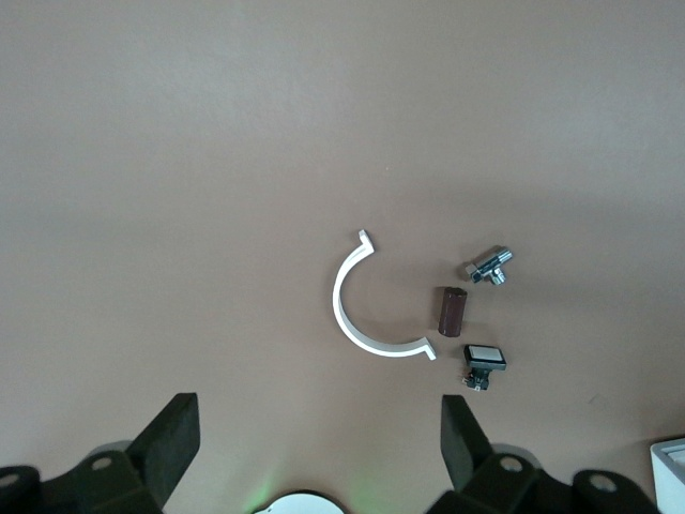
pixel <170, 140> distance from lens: 52.1 cm
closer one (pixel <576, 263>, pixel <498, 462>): Pixel <498, 462>
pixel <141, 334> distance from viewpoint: 60.6 cm
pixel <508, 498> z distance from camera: 9.3 cm
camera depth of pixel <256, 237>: 55.1 cm
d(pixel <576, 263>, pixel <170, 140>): 54.2 cm
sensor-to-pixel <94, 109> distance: 51.6 cm
